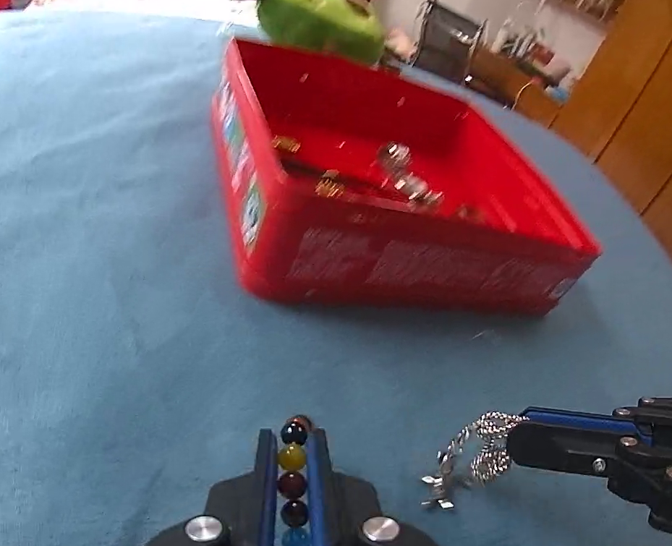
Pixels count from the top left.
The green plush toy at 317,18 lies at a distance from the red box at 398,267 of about 16.7 inches.
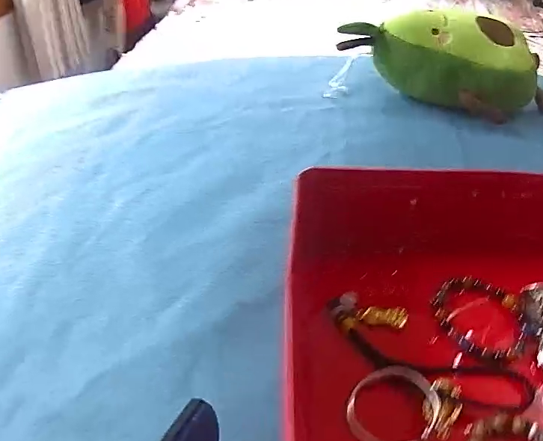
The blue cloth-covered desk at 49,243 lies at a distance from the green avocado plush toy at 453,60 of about 15.4 inches.
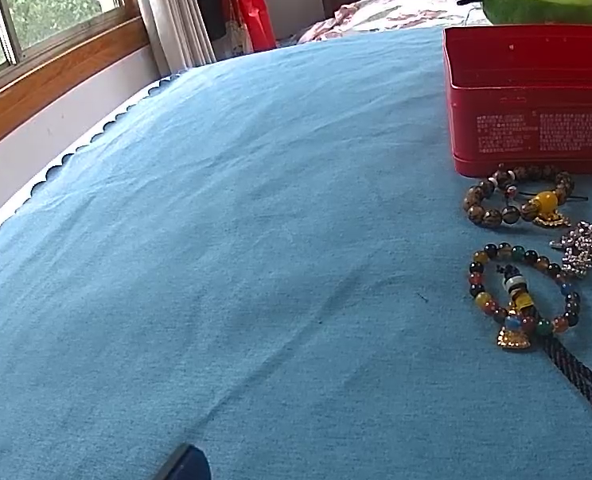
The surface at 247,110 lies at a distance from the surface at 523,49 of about 12.4 inches.
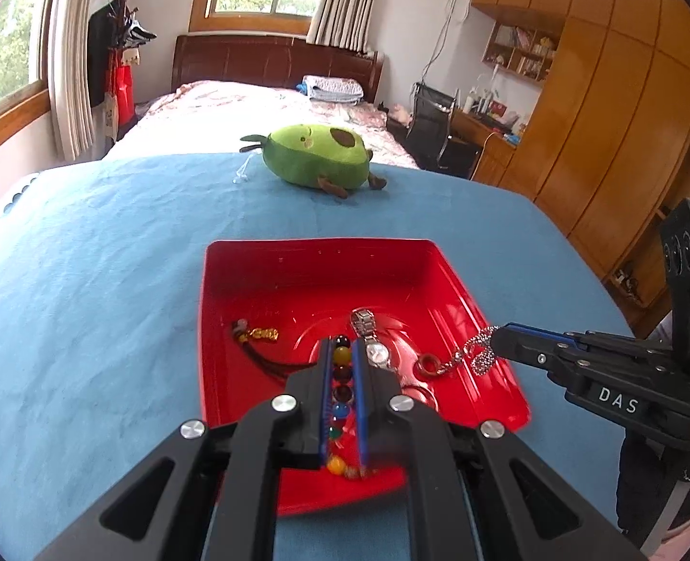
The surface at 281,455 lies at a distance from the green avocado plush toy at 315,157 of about 16.5 inches.
